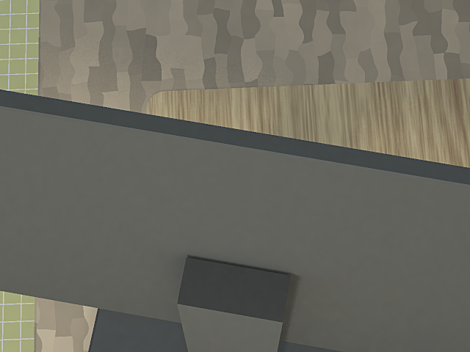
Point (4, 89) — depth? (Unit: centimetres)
Approx. 169.7 cm

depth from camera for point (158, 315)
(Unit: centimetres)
Approx. 77.1 cm

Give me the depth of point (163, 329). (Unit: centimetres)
Approx. 85.9 cm

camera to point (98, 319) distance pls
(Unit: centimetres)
Approx. 86.1 cm

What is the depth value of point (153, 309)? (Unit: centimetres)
Approx. 75.3 cm

